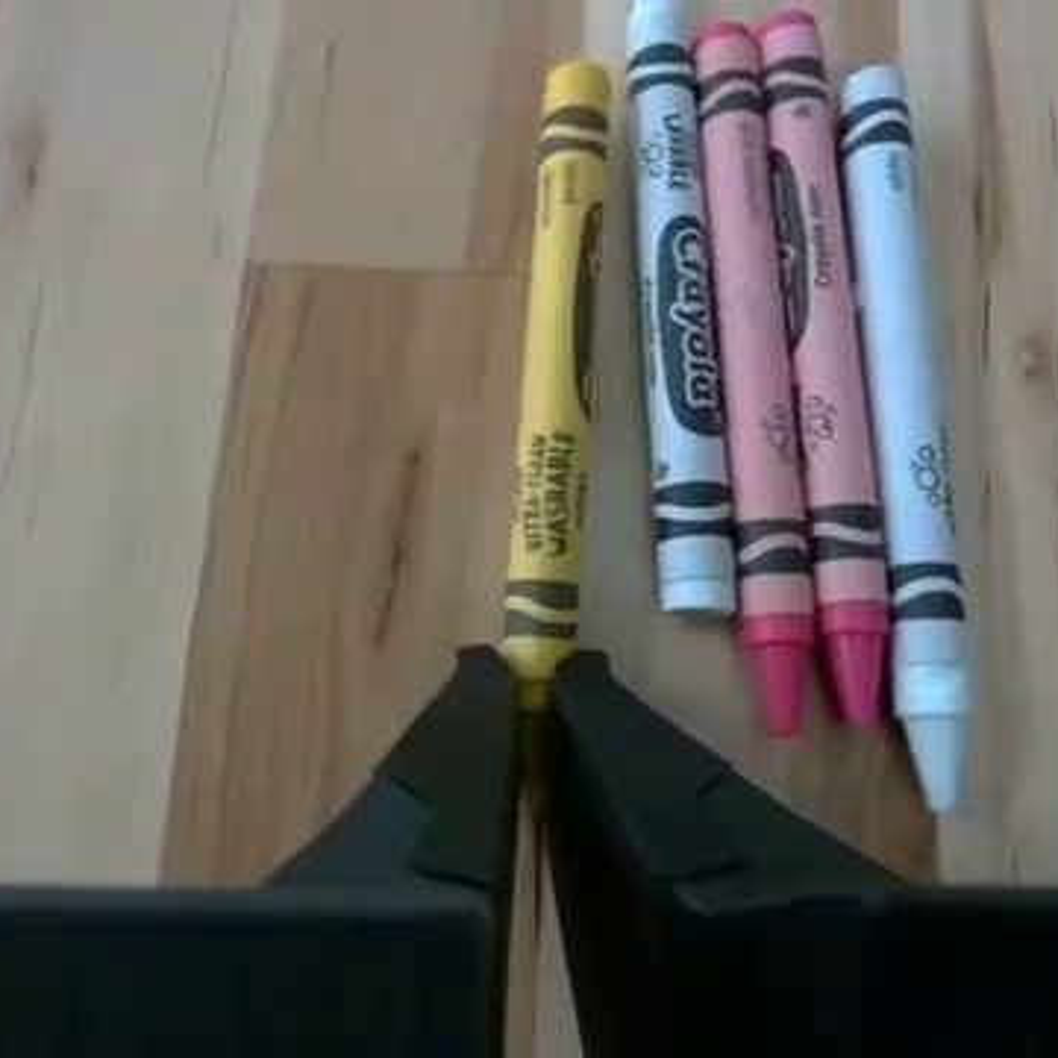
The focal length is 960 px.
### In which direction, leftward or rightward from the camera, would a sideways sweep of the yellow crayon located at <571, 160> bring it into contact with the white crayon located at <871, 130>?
rightward

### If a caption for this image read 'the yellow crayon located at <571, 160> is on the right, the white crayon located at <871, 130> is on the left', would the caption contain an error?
yes

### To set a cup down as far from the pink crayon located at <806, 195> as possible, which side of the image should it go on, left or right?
left

